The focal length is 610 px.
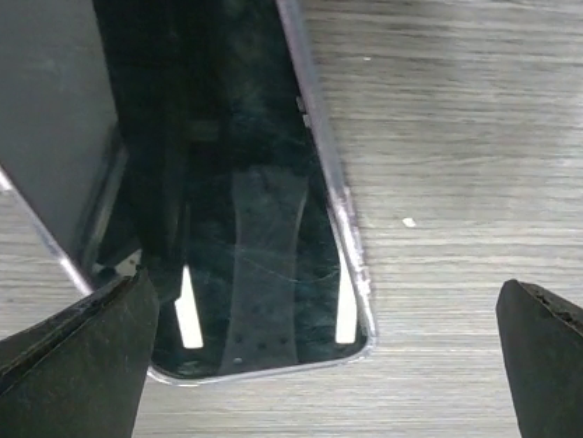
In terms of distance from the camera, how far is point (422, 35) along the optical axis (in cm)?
12.3

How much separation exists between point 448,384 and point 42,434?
0.166 meters

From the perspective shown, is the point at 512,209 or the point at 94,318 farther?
the point at 512,209

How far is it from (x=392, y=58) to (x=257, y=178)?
43mm

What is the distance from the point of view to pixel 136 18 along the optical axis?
114 millimetres

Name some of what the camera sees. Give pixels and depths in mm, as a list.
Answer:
- cased phone [225,157]: 144 mm

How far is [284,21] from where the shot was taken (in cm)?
11.4

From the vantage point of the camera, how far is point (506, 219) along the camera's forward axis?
16.1 cm

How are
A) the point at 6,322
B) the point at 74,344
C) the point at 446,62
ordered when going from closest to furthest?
1. the point at 74,344
2. the point at 446,62
3. the point at 6,322

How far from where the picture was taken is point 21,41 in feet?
0.385

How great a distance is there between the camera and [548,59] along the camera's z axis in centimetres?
12.6

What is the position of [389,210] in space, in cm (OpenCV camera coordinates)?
(2.6, -0.2, 16.0)

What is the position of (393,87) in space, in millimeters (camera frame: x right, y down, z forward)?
(23, -29, 133)

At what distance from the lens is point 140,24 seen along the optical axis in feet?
0.376

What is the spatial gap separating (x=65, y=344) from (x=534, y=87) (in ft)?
0.355

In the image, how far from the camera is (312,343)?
0.631 feet

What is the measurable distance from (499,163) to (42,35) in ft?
0.345

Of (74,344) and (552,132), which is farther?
(552,132)
